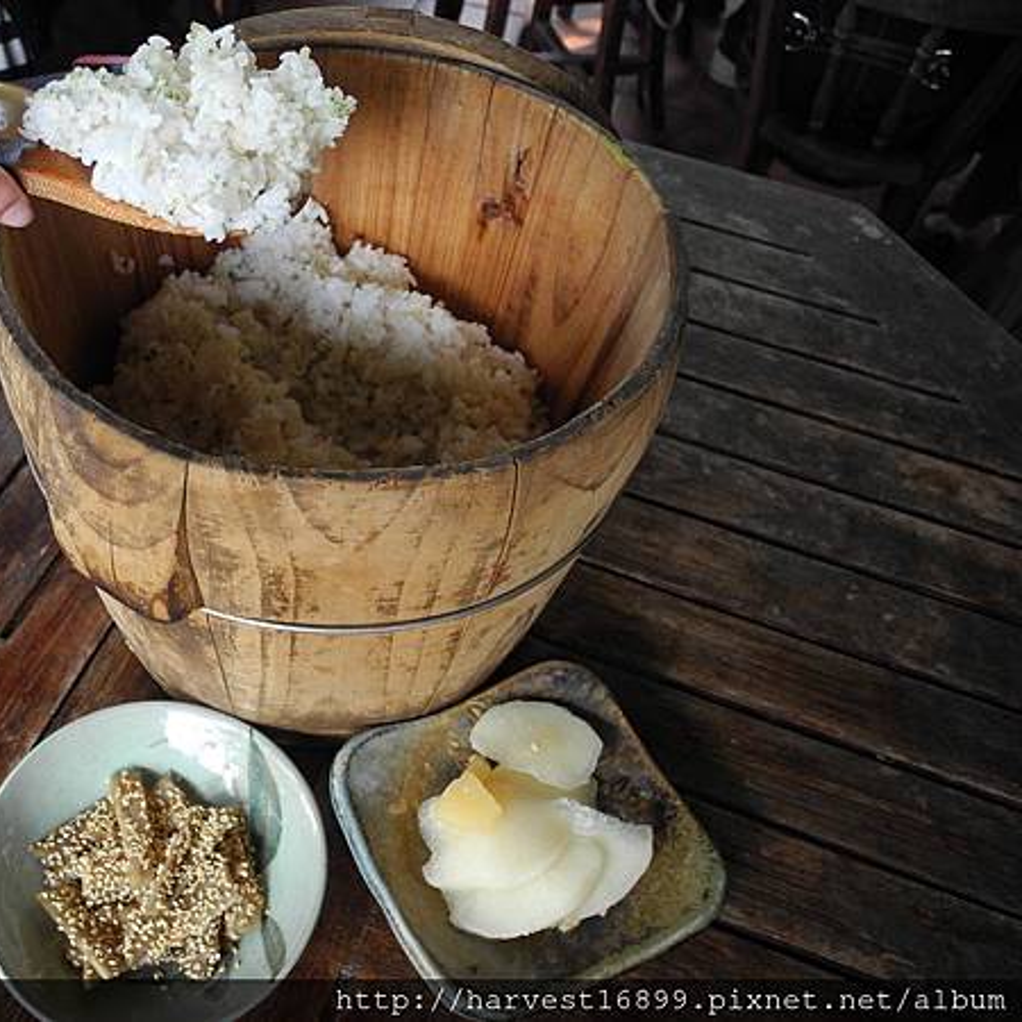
[request] What's the minimum gripper opening that fits around the square ceramic plate (centimetres)? Leave out the unit.
[reply] 12.5
[request] For this image, determine the depth of the wooden rice paddle. I need it in centimetres. Leave out the unit.
[reply] 49.0
[request] Quick check: how far is the square ceramic plate seen at 623,791 from the wooden rice paddle seen at 80,191 (centimetres)? Leave out the unit.
[reply] 31.1
